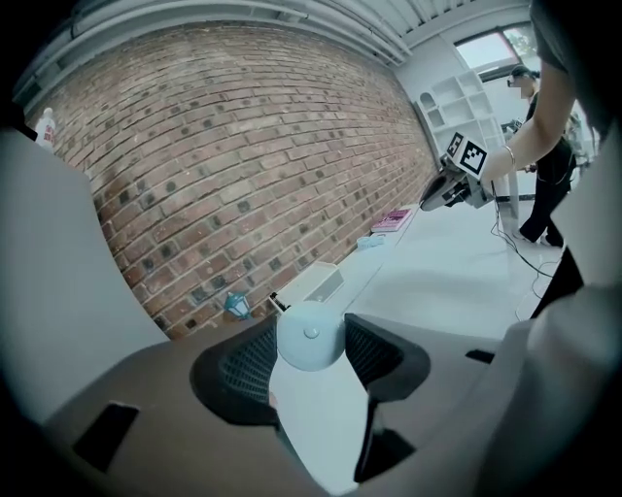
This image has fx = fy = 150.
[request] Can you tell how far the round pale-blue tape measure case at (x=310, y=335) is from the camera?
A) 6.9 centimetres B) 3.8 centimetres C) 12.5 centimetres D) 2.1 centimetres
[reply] A
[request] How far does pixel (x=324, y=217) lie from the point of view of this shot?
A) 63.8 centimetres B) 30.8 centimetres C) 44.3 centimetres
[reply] A
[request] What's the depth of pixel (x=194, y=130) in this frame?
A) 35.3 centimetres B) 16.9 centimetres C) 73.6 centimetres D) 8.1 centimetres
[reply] A
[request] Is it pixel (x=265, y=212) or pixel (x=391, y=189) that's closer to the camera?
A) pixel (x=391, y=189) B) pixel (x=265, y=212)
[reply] B
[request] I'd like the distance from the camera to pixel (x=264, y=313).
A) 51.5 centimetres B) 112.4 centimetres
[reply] A
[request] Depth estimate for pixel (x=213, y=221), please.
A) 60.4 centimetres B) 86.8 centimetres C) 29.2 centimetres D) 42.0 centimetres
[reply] D
